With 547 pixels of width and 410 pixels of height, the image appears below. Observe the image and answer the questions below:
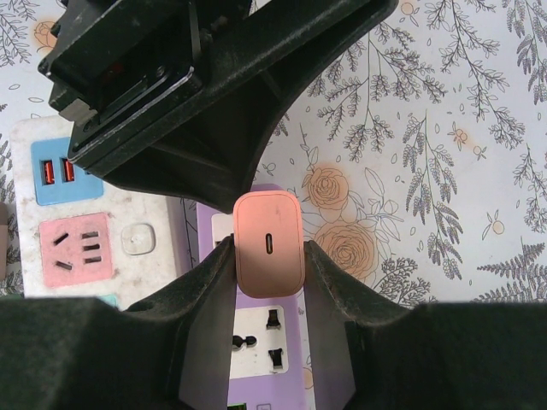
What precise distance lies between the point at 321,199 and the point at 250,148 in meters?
0.091

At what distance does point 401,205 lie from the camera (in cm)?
21.5

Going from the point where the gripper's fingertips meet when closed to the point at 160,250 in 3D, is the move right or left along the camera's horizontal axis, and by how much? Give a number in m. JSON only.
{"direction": "left", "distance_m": 0.057}

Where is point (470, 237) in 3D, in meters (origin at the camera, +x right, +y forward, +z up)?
(0.126, 0.216, -0.022)

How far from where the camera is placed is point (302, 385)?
0.555 feet

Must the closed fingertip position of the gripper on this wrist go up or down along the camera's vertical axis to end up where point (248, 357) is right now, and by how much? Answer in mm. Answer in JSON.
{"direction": "down", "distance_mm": 58}

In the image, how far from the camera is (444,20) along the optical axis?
232 millimetres

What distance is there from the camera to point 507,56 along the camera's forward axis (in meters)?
0.232

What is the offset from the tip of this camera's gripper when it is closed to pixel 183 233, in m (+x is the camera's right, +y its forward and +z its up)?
(-0.050, 0.042, 0.002)

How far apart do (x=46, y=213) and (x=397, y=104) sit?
0.711 ft

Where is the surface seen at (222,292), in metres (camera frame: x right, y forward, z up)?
(-0.014, 0.087, -0.023)

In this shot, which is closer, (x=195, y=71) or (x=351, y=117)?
(x=195, y=71)

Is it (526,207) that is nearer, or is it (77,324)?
(77,324)

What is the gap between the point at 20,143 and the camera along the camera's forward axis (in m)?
0.172

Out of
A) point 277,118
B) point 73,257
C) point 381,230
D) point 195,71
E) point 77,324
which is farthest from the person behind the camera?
point 381,230

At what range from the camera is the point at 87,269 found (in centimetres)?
16.8

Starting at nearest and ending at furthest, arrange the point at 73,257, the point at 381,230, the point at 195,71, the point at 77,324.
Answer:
1. the point at 77,324
2. the point at 195,71
3. the point at 73,257
4. the point at 381,230

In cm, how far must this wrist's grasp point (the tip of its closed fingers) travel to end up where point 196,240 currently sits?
7.0

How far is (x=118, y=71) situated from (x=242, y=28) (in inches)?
1.73

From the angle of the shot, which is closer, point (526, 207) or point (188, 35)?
point (188, 35)

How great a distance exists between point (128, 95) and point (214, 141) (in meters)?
0.035

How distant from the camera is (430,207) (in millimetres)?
216

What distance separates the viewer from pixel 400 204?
0.705 feet

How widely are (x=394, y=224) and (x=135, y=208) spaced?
0.504 feet

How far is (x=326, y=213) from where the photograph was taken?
0.211m

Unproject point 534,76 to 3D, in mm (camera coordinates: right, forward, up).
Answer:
(181, 232, 89)

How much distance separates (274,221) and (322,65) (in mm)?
63
